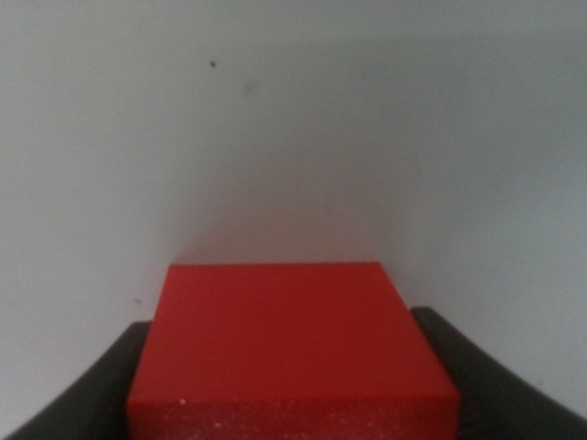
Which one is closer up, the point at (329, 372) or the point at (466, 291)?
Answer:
The point at (329, 372).
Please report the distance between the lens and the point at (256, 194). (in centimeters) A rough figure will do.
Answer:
Approx. 12 cm.
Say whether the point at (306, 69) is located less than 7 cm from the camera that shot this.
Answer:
Nope.
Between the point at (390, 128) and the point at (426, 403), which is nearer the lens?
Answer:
The point at (426, 403).
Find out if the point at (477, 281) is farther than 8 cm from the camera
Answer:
Yep.
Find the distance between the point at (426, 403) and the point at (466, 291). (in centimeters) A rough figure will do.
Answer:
Approx. 5 cm.
